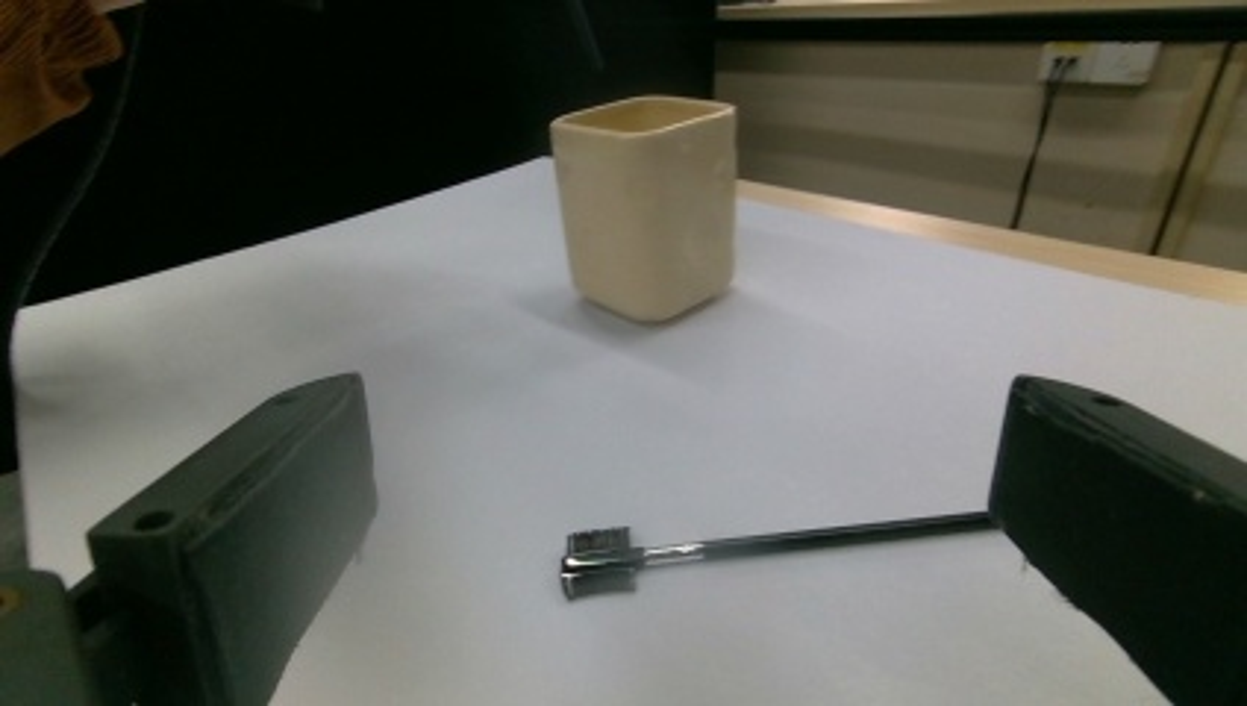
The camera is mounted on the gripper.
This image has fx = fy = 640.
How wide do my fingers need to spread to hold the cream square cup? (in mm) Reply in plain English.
A gripper closing on the cream square cup needs an opening of about 96 mm.

